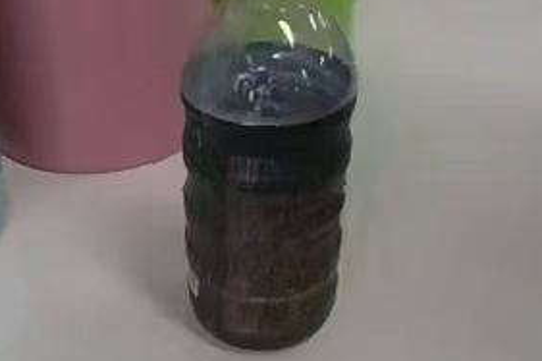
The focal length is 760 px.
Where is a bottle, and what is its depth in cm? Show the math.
Location: (269, 111)
Opposite edges: (186, 128), (348, 128)
Apparent span = 348 - 186 = 162 px
Actual span: about 6.2 cm
Depth = focal length * actual span / apparent span = 760 * 6.2 / 162 = 29.1 cm
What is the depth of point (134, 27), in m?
0.400
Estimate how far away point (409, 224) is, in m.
0.408
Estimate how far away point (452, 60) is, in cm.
57.1
